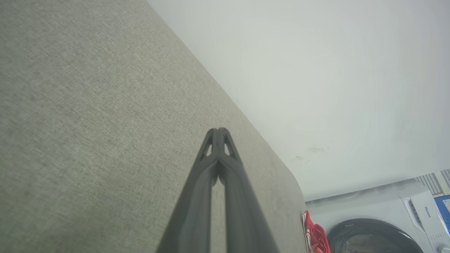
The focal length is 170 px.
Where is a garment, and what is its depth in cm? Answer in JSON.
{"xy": [315, 237], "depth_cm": 47.8}
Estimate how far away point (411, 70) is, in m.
0.59
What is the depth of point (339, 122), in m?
0.74
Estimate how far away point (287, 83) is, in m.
0.65
